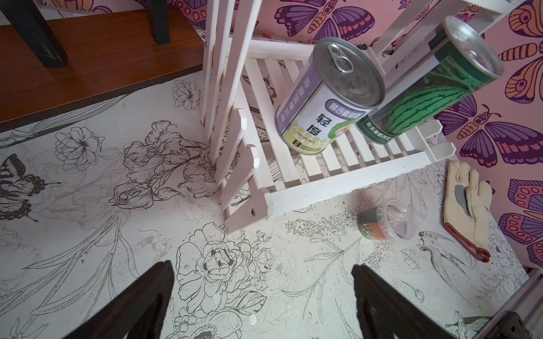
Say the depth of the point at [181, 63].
35.3 centimeters

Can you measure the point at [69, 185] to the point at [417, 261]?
60.2 centimeters

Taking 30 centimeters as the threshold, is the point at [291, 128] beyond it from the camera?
No

